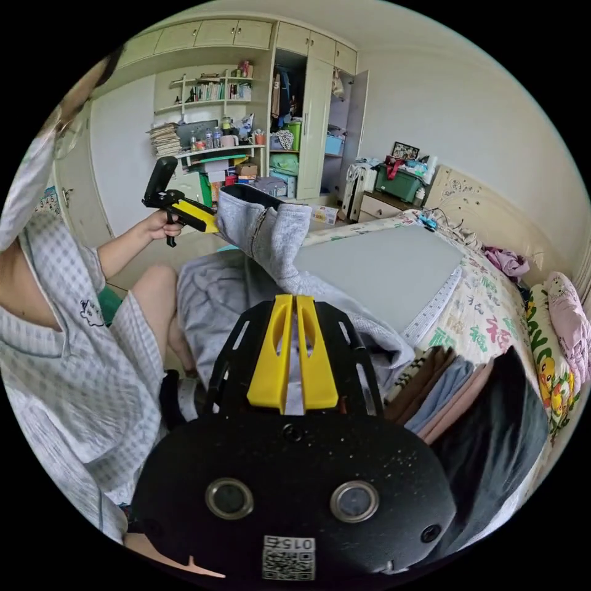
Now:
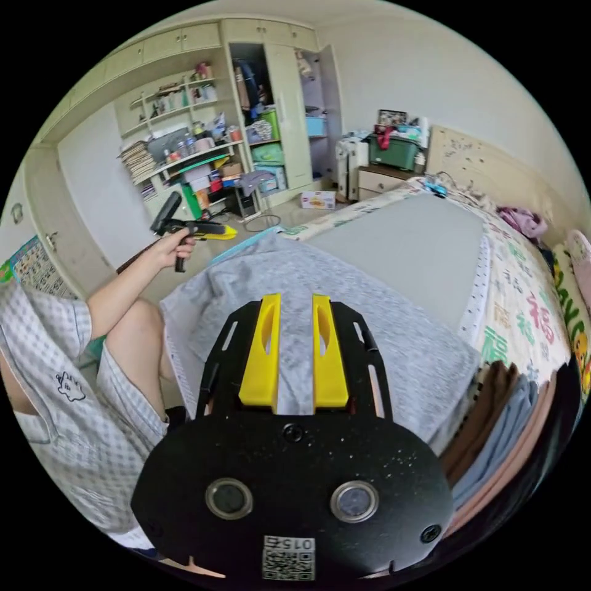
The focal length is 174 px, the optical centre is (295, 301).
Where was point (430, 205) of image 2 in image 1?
[416, 235]
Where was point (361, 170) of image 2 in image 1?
[365, 194]
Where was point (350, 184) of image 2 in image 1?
[353, 205]
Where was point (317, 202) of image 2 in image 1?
[320, 216]
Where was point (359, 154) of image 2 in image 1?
[367, 180]
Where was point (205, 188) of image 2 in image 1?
[220, 181]
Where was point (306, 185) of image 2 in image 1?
[312, 198]
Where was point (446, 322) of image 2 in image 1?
[401, 318]
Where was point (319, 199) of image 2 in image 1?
[322, 214]
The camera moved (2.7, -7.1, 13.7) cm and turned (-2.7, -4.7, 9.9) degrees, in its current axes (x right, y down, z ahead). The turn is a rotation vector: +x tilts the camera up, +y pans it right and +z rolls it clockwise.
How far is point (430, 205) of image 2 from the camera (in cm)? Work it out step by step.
Match in image 1: (416, 235)
Lens distortion: too large to triangulate
Depth ≈ 72.8 cm
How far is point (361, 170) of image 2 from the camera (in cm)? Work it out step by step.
Match in image 1: (365, 194)
Lens distortion: too large to triangulate
Depth ≈ 139.6 cm
